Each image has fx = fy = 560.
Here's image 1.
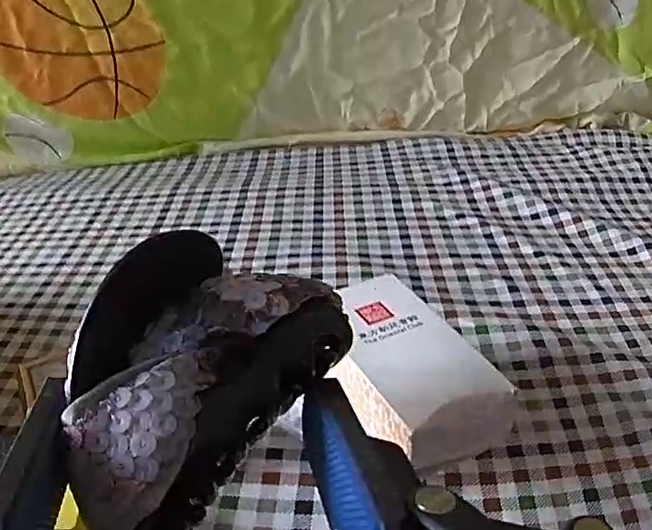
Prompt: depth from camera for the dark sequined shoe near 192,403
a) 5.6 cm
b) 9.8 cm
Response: b) 9.8 cm

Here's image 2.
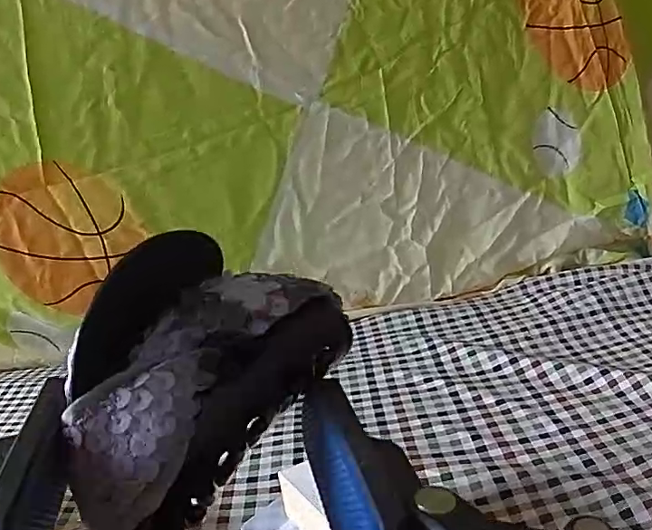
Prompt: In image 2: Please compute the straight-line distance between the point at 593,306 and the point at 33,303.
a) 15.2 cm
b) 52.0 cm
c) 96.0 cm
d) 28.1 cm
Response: b) 52.0 cm

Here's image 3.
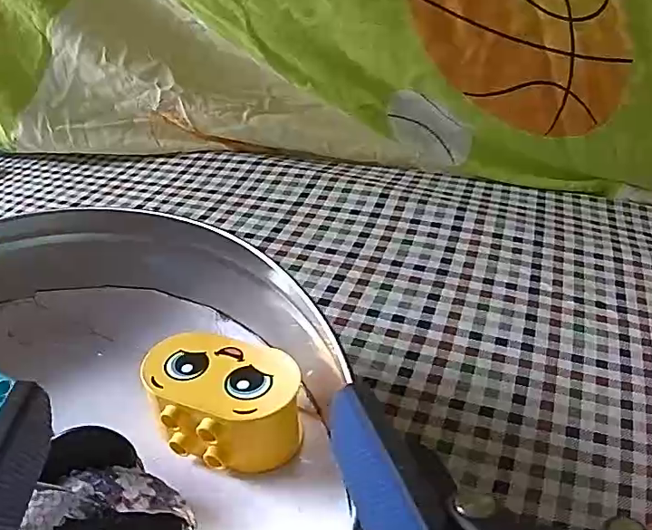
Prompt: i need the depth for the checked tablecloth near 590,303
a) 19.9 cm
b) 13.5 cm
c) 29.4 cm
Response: c) 29.4 cm

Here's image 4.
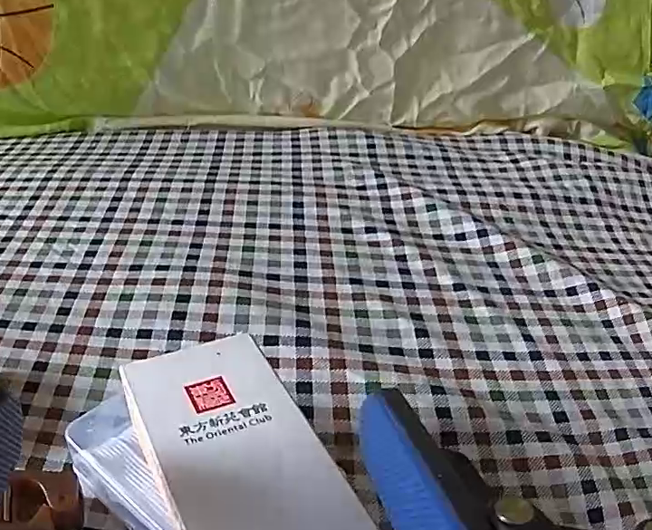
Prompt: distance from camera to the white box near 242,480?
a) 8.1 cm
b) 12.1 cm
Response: b) 12.1 cm

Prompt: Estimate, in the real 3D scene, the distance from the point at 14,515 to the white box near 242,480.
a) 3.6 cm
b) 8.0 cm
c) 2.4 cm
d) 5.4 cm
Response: b) 8.0 cm

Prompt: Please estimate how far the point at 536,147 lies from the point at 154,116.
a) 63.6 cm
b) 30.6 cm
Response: b) 30.6 cm

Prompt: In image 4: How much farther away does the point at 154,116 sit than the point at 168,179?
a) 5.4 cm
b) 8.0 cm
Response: a) 5.4 cm

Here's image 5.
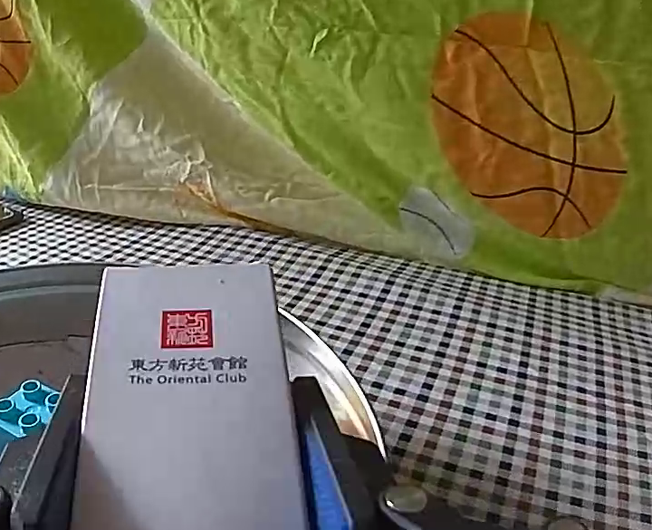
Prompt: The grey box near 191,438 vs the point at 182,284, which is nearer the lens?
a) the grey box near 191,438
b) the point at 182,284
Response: a) the grey box near 191,438

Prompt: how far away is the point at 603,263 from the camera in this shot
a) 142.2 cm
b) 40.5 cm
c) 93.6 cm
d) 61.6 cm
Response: b) 40.5 cm

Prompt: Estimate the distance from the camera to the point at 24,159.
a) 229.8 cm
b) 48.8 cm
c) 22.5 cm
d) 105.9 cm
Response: b) 48.8 cm

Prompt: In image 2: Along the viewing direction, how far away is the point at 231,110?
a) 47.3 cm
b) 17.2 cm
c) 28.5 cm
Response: a) 47.3 cm

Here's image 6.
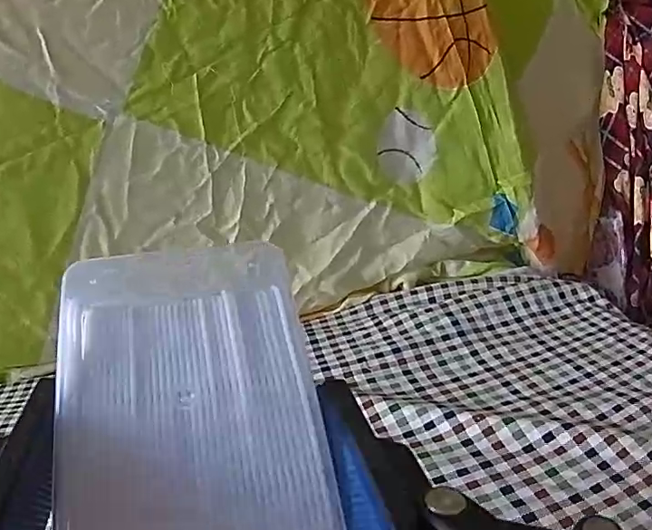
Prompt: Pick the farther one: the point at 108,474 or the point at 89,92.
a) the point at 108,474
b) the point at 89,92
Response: b) the point at 89,92

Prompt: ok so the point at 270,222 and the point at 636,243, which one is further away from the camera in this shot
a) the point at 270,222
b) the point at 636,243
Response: b) the point at 636,243

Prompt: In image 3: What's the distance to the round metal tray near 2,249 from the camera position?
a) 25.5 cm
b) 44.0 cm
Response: a) 25.5 cm

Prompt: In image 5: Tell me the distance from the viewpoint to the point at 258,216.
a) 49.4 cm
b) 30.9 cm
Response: a) 49.4 cm

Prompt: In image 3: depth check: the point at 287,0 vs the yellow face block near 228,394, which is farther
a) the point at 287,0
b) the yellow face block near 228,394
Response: a) the point at 287,0

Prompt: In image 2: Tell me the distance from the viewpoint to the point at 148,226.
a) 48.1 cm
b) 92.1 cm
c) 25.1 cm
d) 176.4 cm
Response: a) 48.1 cm

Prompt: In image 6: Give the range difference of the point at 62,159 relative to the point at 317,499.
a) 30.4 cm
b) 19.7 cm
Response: a) 30.4 cm

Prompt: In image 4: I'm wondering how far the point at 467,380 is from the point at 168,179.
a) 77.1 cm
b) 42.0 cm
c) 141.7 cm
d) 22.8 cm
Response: d) 22.8 cm

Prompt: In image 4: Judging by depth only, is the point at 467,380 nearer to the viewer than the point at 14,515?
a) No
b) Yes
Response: a) No

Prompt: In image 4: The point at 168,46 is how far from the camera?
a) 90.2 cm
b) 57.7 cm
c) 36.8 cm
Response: c) 36.8 cm

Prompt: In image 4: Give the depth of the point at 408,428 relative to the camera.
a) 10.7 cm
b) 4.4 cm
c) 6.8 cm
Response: a) 10.7 cm

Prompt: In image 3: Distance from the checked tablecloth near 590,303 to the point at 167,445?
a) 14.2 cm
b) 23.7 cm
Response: b) 23.7 cm

